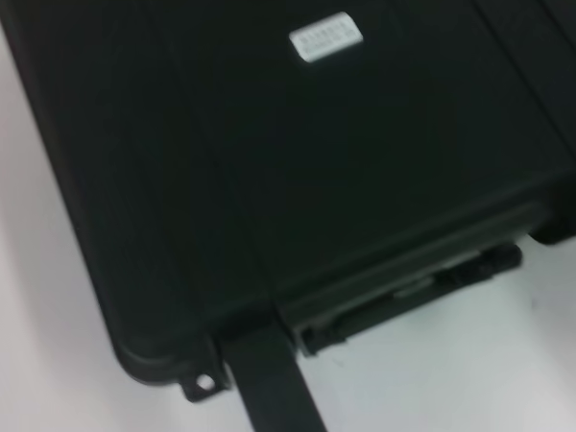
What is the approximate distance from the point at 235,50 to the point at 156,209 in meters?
0.087

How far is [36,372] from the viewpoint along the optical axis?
366mm

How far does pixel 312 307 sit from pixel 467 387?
15.1cm

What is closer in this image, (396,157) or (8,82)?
(396,157)

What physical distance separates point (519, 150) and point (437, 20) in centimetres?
7.5

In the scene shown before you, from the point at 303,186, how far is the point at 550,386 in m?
0.207

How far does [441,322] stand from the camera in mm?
361

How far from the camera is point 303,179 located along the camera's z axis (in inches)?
10.23

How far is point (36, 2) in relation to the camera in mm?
300

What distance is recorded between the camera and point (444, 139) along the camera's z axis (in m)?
0.266

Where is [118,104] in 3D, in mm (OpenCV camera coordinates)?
(-79, -52, 277)

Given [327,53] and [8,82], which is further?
[8,82]

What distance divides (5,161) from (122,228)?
205 mm

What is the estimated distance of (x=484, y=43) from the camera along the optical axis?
11.10 inches

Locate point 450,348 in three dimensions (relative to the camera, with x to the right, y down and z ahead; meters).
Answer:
(0.098, 0.080, 0.357)

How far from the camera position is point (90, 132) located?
0.896 ft

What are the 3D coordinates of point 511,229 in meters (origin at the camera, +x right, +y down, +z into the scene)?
(0.100, 0.006, 0.267)

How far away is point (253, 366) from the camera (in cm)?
24.7

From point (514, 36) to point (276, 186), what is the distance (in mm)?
136

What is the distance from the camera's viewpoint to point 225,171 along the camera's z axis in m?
0.263

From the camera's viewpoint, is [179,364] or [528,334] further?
[528,334]
